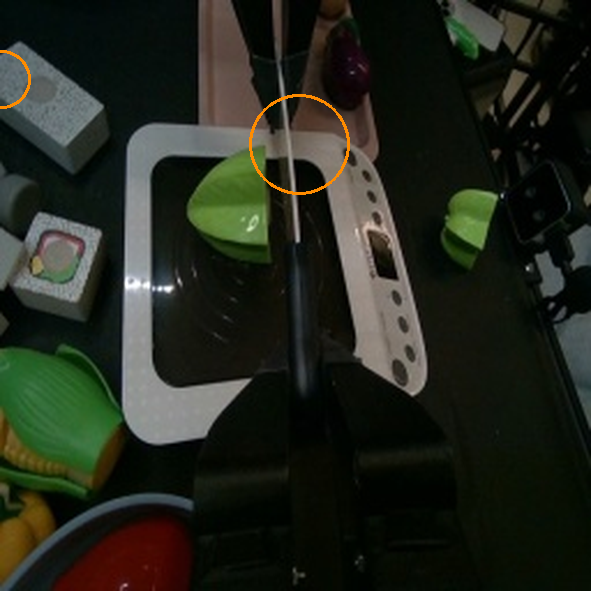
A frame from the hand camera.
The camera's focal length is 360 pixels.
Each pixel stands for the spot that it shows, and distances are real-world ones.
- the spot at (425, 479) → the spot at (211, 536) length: 1.7 inches
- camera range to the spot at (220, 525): 2.8 inches
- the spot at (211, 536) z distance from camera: 2.7 inches
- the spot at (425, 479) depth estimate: 2.9 inches
